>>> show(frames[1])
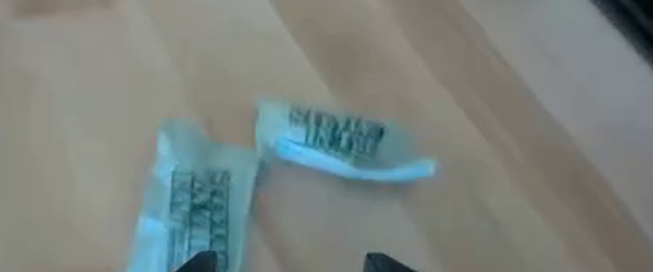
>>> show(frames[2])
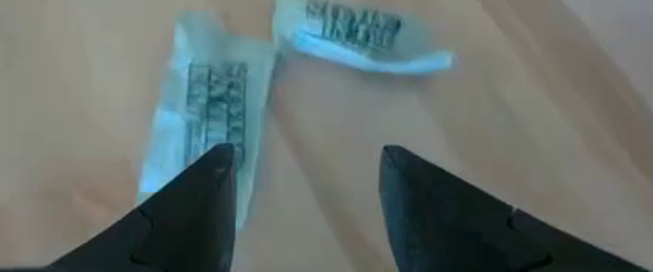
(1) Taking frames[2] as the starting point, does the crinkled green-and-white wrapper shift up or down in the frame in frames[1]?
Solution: down
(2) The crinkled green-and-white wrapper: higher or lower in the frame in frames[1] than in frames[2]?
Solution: lower
